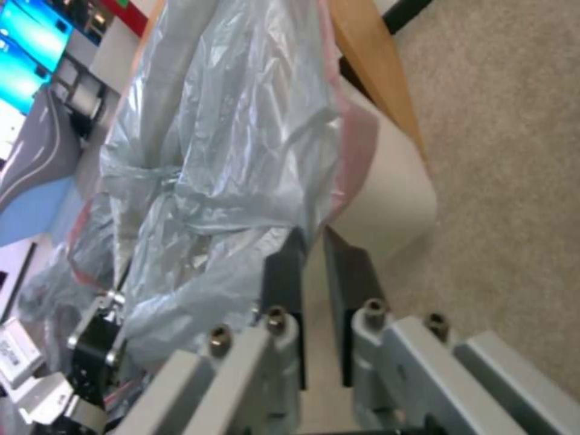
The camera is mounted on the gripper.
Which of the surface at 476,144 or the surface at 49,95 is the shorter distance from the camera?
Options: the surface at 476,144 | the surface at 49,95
the surface at 476,144
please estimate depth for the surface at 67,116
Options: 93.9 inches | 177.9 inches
177.9 inches
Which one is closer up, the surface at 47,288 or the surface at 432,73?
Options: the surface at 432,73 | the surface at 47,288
the surface at 432,73
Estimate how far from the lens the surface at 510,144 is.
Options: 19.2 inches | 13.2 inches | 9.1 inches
19.2 inches
